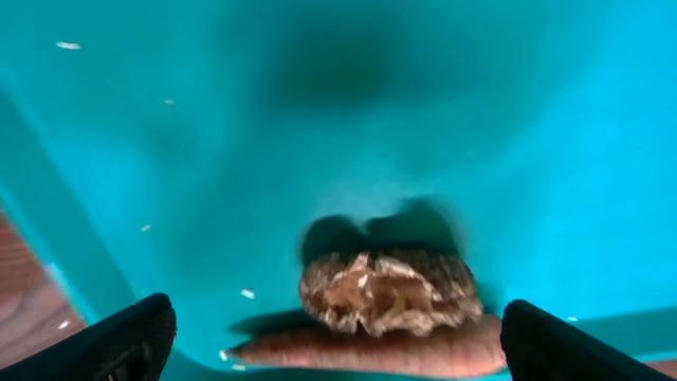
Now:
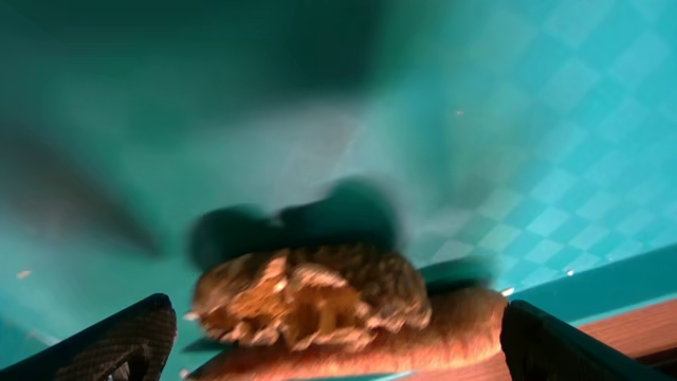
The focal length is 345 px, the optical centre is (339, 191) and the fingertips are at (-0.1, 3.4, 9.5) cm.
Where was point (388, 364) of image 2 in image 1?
[400, 363]
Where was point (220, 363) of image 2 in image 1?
[259, 340]
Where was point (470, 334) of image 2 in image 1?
[472, 343]
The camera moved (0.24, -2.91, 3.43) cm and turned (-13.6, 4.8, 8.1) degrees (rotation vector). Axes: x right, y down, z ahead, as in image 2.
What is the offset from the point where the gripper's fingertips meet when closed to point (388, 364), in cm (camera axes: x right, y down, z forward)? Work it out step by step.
In image 1: (400, 363)
Lens distortion: small
Without the rotation = (400, 363) rotated by (13.6, -4.8, -8.1) degrees = (383, 262)
Disparity in y = 262 - 364 = -102 px
Pixels from centre = 262 - 191 = 71 px
Depth = (focal length * move down - pixels from centre * move ahead) / disparity = (345 * (-2.91) - 71 * 3.43) / (-102) = (-1003.95 - 243.53) / (-102) = -1247.48 / (-102) = 12.2 cm
Right of the camera = (x - centre x) * depth / focal length = (388 - 339) * 12.2 / 345 = 1.7 cm
Down from the camera = (y - centre y) * depth / focal length = (364 - 191) * 12.2 / 345 = 6.1 cm
Offset = (right, down, depth) - fingertips = (1.7, 6.1, 12.2) - (-0.1, 3.4, 9.5) = (1.8, 2.7, 2.7) cm
Would the fingertips close on that exact spot? no
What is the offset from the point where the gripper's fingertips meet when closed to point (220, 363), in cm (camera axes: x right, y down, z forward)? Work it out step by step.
In image 1: (259, 340)
Lens distortion: small
Without the rotation = (259, 340) rotated by (13.6, -4.8, -8.1) degrees = (250, 263)
Disparity in y = 263 - 363 = -100 px
Pixels from centre = 263 - 191 = 72 px
Depth = (focal length * move down - pixels from centre * move ahead) / disparity = (345 * (-2.91) - 72 * 3.43) / (-100) = (-1003.95 - 246.96) / (-100) = -1250.91 / (-100) = 12.5 cm
Right of the camera = (x - centre x) * depth / focal length = (220 - 339) * 12.5 / 345 = -4.3 cm
Down from the camera = (y - centre y) * depth / focal length = (363 - 191) * 12.5 / 345 = 6.2 cm
Offset = (right, down, depth) - fingertips = (-4.3, 6.2, 12.5) - (-0.1, 3.4, 9.5) = (-4.2, 2.8, 3.0) cm
Would the fingertips close on that exact spot? no
